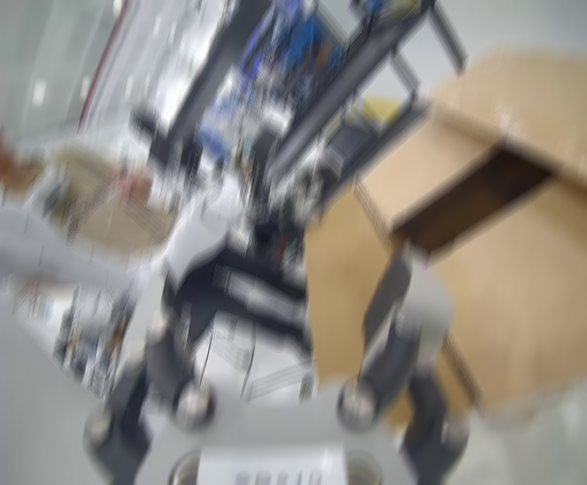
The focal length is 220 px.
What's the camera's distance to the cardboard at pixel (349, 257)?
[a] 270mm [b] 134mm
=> [a]
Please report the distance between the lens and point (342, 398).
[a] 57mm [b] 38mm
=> [a]
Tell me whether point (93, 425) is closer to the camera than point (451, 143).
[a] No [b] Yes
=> [b]
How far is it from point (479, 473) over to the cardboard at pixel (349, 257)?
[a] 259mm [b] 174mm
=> [a]
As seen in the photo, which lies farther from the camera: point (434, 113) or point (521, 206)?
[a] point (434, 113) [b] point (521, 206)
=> [a]
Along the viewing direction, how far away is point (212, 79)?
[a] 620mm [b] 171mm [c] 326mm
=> [a]
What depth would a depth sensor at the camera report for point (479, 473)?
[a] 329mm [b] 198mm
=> [b]
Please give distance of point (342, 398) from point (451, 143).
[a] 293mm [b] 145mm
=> [a]
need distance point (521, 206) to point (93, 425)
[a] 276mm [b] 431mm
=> [a]
